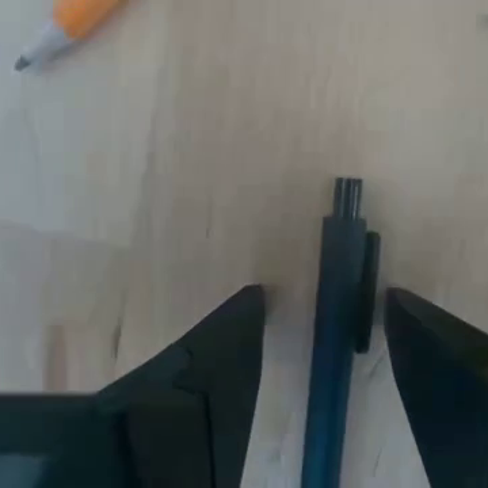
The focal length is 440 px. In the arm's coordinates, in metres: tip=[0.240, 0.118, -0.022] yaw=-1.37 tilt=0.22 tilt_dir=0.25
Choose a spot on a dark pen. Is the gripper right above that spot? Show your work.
Dark pen: pixel (336, 298)
Where the gripper would land: (326, 317)
Gap right in the picture ~ 0.002 m
Gap up in the picture ~ 0.009 m
Picture right, in the arm's axes = (cos(yaw), sin(yaw)) = (cos(-1.37), sin(-1.37)) = (0.199, -0.980)
Picture up, in the arm's axes = (-sin(yaw), cos(yaw)) = (0.980, 0.199)
Move = gap right * picture right + gap up * picture up = 0.002 * (0.199, -0.980) + 0.009 * (0.980, 0.199) = (0.009, 0.000) m
Target = tip + move = (0.240, 0.118) + (0.009, 0.000) = (0.249, 0.118) m
Distance to move = sqrt(0.009**2 + 0.000**2) = 0.009 m
Lined up (within 0.02 m)? 0.009 < 0.02, so yes
